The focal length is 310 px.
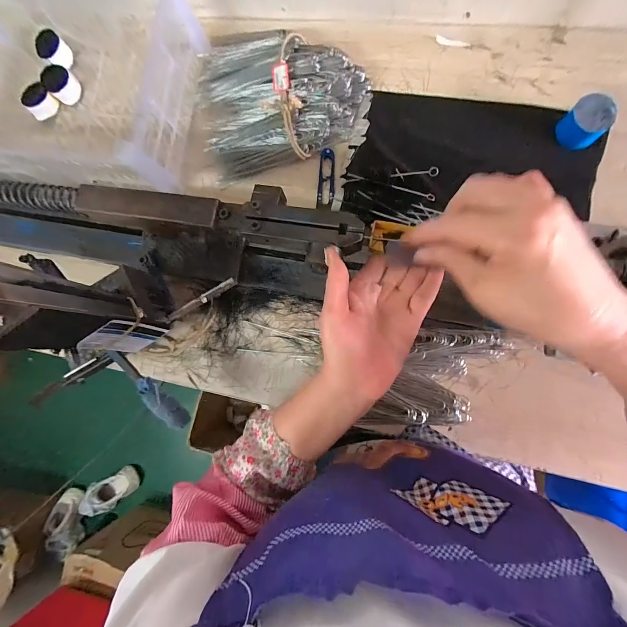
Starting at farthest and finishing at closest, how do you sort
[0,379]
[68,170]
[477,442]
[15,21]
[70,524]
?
[70,524], [0,379], [15,21], [68,170], [477,442]

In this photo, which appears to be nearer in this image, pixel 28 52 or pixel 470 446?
pixel 470 446

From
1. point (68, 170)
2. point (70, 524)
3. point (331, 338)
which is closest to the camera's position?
point (331, 338)

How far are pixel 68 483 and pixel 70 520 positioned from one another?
0.667 ft

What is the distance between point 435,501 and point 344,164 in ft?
1.384

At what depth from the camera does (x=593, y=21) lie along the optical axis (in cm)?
41.2

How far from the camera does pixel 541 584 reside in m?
0.168

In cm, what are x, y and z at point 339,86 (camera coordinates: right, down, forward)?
(3.7, -32.2, 43.6)

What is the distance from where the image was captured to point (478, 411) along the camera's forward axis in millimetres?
400

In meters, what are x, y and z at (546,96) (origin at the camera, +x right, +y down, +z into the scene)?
(0.317, -0.295, 0.420)

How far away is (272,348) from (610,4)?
62.8 centimetres

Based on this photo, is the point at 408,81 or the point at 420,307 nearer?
the point at 420,307

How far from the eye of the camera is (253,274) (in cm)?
42.2

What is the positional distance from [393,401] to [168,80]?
0.526 m

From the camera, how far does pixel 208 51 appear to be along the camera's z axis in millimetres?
489

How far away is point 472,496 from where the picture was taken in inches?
9.28

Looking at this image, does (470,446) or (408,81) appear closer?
(470,446)

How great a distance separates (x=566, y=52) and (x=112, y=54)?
0.683 meters

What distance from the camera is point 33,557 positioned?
1.036 metres

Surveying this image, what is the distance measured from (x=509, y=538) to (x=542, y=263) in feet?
0.568

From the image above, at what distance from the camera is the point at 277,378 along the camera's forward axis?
443mm

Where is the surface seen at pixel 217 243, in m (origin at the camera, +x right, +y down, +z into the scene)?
(-0.127, -0.092, 0.406)

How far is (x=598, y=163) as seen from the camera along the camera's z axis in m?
0.404
